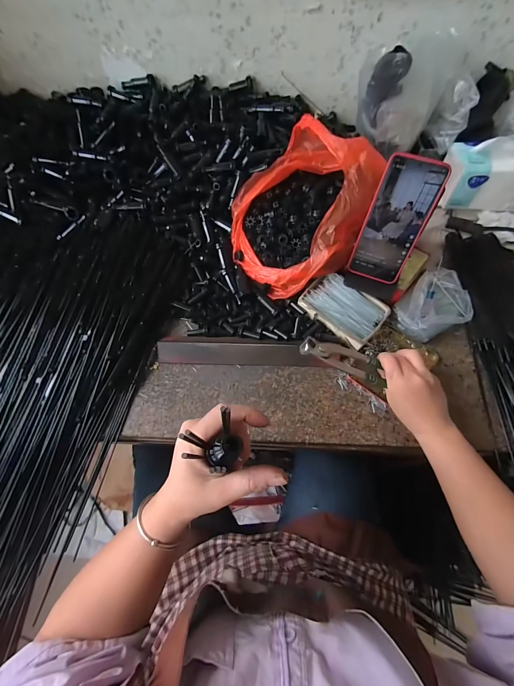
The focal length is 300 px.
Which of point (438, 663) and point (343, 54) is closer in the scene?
point (438, 663)

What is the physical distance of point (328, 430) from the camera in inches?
16.99

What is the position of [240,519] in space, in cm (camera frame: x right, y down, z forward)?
(-5.7, 61.7, 103.6)

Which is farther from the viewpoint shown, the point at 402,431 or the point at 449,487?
the point at 402,431

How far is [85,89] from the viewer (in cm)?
59.3

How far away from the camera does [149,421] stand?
0.44 m

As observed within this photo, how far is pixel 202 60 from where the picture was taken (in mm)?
565

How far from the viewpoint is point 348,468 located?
0.59 metres

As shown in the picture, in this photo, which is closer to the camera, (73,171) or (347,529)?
(347,529)

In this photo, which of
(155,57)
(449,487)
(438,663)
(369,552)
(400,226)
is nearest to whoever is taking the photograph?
(438,663)

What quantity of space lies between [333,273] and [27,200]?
0.58m

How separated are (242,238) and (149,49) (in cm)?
40.8

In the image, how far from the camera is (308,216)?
1.635ft

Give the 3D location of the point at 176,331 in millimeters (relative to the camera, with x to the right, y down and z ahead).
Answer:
(-137, -19, 504)

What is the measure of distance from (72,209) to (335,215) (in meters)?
0.49

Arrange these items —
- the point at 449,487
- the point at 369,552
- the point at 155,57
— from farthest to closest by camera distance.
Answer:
the point at 155,57, the point at 369,552, the point at 449,487

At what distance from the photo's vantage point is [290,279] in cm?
47.3

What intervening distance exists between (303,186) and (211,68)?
322 millimetres

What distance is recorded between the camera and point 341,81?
58.1 cm

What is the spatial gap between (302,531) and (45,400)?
1.517ft

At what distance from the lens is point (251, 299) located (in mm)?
514

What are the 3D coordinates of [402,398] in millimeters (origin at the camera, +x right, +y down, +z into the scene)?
(185, 71, 378)

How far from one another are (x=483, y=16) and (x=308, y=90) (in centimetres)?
29.8
